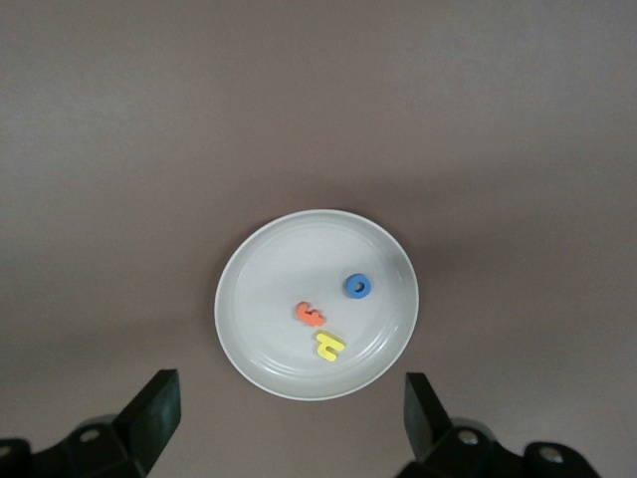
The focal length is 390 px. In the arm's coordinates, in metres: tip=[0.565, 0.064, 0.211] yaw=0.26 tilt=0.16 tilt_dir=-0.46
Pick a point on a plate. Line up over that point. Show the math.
Plate: at (300, 259)
Where the gripper would land: (280, 254)
Offset right in the picture ~ 0.019 m
Offset up in the picture ~ -0.007 m
Picture right, in the arm's axes = (cos(yaw), sin(yaw)) = (cos(0.26), sin(0.26)) = (0.966, 0.257)
Picture up, in the arm's axes = (-sin(yaw), cos(yaw)) = (-0.257, 0.966)
Move = offset right * picture right + offset up * picture up = 0.019 * (0.966, 0.257) + (-0.007) * (-0.257, 0.966) = (0.020, -0.002) m
New position = tip + move = (0.565, 0.064) + (0.020, -0.002) = (0.585, 0.062) m
Length of the move = sqrt(0.020**2 + (-0.002)**2) = 0.02010 m
Lined up before moving (within 0.02 m)? 0.02010 >= 0.02, so no
